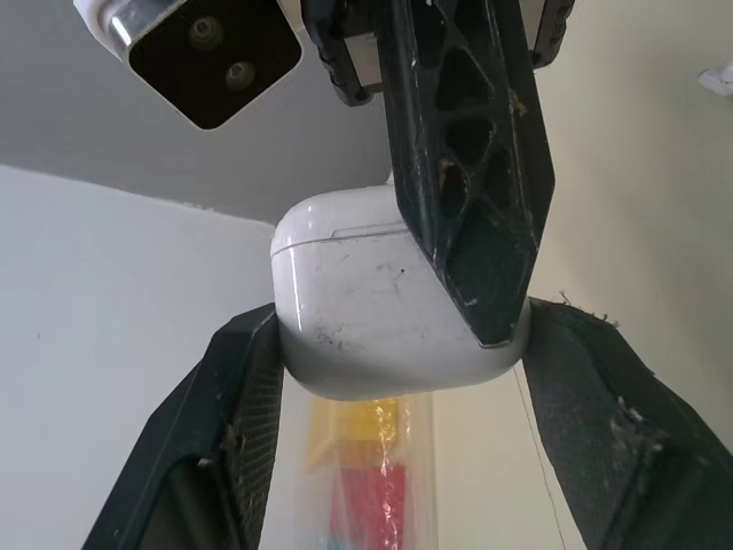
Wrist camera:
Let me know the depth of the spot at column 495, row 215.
Approximately 7.6 centimeters

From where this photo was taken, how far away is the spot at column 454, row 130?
Approximately 7.5 centimeters

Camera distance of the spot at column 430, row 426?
Approximately 41.9 centimeters

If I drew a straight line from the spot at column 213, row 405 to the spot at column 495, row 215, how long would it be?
Approximately 5.4 centimeters

